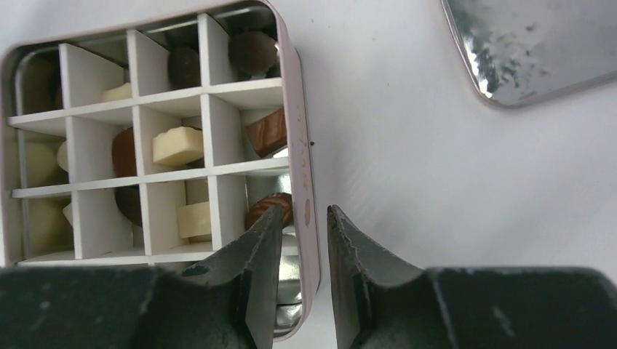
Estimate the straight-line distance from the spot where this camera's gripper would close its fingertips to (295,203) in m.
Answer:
0.010

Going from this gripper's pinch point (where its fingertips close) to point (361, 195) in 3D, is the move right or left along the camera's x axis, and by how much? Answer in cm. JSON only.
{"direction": "right", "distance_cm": 3.8}

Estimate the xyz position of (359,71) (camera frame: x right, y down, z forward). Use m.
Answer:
(0.035, -0.070, 0.210)

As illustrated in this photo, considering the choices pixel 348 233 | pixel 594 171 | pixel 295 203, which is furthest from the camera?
pixel 594 171

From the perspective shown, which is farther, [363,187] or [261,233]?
[363,187]

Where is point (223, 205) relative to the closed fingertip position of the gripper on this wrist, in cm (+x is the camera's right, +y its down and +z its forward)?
(-4.6, 0.0, 2.9)

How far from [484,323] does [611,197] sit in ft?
0.728

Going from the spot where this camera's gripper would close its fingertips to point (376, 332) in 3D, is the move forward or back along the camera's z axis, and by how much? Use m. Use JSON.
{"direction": "back", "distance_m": 0.090}

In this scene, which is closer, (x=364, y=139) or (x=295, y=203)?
(x=295, y=203)

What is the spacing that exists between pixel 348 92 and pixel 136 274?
19.5 centimetres

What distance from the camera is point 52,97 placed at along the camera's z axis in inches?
8.24

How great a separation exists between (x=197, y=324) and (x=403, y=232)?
0.174 metres

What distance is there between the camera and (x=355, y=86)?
0.689ft

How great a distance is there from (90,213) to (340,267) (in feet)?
0.566

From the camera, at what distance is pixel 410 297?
0.042 metres

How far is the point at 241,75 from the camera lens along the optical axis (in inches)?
7.95

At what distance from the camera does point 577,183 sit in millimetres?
186

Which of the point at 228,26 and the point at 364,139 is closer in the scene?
the point at 228,26

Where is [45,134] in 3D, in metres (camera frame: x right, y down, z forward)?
(-0.177, -0.028, 0.210)

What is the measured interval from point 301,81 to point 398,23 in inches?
2.92

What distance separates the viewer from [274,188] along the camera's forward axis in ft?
0.692

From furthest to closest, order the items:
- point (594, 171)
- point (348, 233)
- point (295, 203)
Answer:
point (594, 171)
point (295, 203)
point (348, 233)

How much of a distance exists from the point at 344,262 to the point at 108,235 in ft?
0.590

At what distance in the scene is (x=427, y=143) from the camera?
0.661ft

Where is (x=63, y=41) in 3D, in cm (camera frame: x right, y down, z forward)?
(-14.7, -8.1, 18.9)

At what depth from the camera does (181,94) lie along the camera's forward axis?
6.94 inches

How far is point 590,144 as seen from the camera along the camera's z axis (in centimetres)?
18.5
